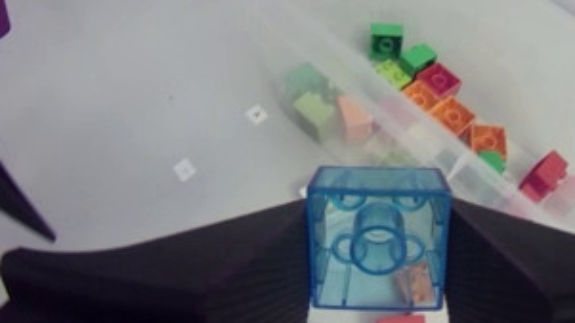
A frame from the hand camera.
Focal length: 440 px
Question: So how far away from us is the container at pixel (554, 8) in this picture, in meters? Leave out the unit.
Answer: 0.250

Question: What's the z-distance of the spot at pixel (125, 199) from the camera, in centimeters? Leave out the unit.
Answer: 37.3

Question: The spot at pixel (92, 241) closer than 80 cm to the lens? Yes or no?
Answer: yes

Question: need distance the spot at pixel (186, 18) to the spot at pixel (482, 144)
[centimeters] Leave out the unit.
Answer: 35.1

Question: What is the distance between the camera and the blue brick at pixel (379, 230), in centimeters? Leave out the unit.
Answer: 9.4

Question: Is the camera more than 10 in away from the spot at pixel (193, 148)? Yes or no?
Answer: yes

